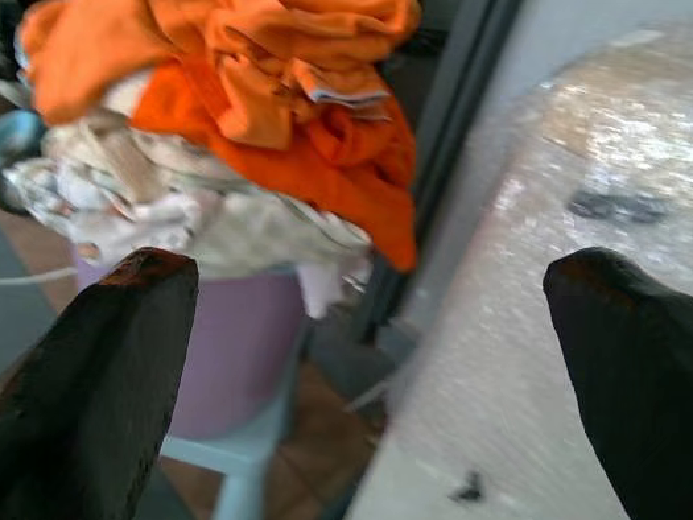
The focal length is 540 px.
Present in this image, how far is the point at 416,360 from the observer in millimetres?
470

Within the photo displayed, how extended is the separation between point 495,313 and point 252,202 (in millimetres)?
201

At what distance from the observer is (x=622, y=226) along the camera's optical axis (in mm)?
331

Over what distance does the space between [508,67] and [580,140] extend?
2.031 ft

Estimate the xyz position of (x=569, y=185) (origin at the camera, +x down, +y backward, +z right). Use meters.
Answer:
(-0.049, -0.353, 0.146)

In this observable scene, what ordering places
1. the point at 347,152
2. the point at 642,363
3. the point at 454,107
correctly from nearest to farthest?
1. the point at 642,363
2. the point at 347,152
3. the point at 454,107

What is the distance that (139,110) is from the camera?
1.296ft

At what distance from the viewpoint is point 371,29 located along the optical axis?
447 mm

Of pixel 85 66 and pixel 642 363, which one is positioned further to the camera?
pixel 85 66

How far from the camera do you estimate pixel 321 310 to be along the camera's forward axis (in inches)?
18.61

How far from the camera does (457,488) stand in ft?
1.441

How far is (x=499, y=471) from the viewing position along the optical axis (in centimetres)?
40.5

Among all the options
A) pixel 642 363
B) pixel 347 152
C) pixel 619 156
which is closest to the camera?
pixel 642 363

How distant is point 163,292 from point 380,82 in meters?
0.444

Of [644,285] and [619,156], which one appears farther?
[619,156]

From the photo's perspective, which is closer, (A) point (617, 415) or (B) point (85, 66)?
(A) point (617, 415)

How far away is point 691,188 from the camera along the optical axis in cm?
30.6

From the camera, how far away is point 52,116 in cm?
42.7

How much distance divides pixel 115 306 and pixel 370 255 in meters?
0.441

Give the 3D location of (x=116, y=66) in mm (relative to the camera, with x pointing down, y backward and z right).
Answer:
(-150, -406, -178)

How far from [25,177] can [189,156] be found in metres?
0.157

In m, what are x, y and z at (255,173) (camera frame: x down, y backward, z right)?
(-0.067, -0.409, -0.070)

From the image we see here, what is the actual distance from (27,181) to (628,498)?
0.493 metres
